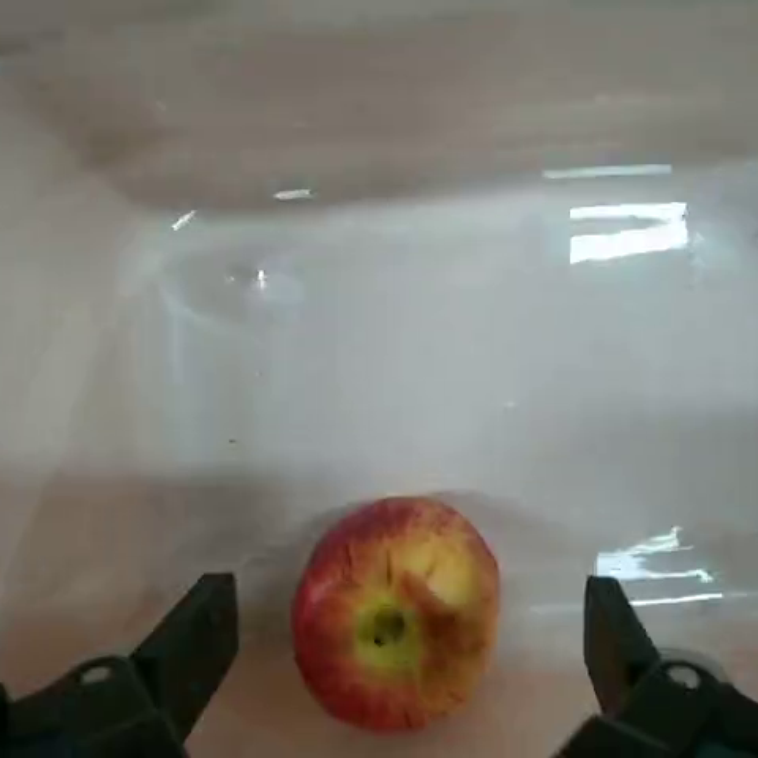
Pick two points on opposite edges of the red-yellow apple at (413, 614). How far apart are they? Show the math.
Real size ≈ 6.2 cm
Edge pixels: (292, 614), (496, 614)
Apparent size = 496 − 292 = 204 px
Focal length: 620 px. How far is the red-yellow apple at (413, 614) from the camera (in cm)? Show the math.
Distance from the camera = focal length × real size ÷ apparent size = 620 × 6.2 ÷ 204 = 18.8 cm
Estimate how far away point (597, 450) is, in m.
0.240
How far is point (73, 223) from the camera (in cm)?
21.4
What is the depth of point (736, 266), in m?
0.235
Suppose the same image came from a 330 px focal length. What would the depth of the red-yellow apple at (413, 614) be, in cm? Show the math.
Distance from the camera = focal length × real size ÷ apparent size = 330 × 6.2 ÷ 204 = 10.0 cm
